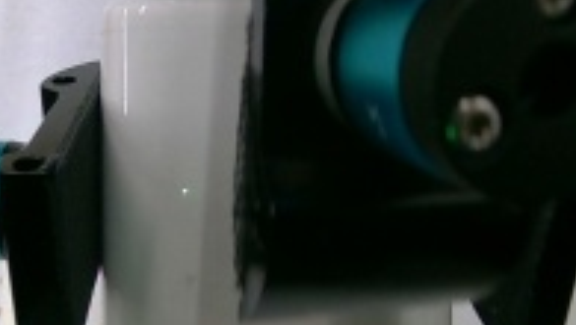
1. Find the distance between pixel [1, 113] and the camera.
That's 26.0 cm.
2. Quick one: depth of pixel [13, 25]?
26.5 cm from the camera.
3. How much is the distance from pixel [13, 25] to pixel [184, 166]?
About 22.5 cm.
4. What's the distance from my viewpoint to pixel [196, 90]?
Its depth is about 7.5 cm.
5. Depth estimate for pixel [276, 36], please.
Approximately 7.2 cm.
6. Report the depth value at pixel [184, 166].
7.7 cm from the camera.
